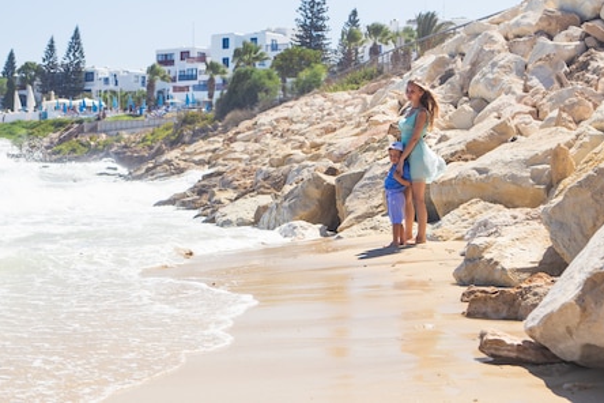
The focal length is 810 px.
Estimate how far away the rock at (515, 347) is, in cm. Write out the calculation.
Endpoints: (478, 345), (561, 361)
True span: about 34.1 cm
Span in pixels = sqrt((561 - 478)^2 + (361 - 345)^2) = 85 px
Depth = focal length * true span / span in pixels = 810 * 34.1 / 85 = 325.0 cm
